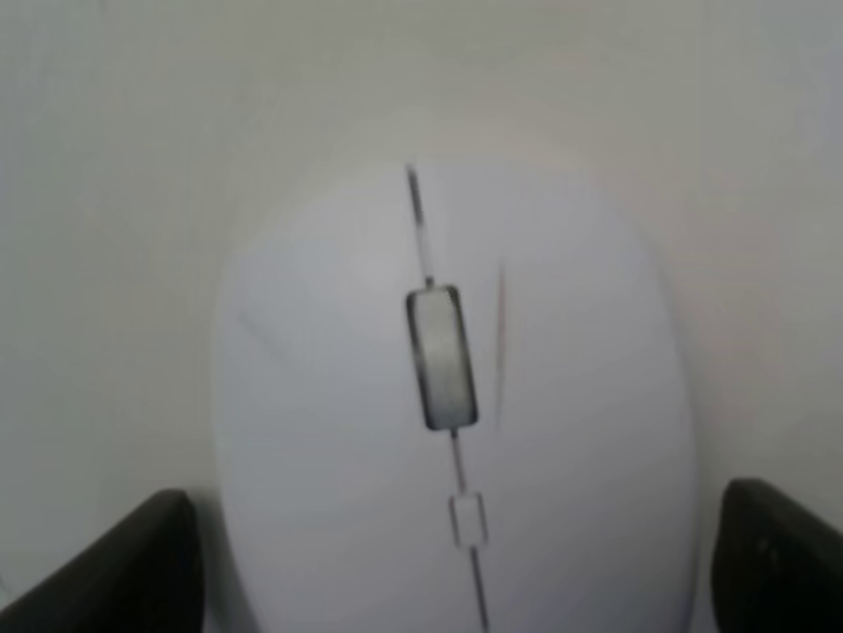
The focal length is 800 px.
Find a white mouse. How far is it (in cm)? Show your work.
Position in the image: (543, 521)
Endpoints: (214, 397), (685, 397)
Size in pixels = 685 - 214 = 471 px
Physical size: about 6.2 cm
Depth = focal length * physical size / size in pixels = 800 * 6.2 / 471 = 10.5 cm
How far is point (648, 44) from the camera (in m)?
0.11
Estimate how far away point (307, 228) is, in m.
0.10
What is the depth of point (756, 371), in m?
0.13
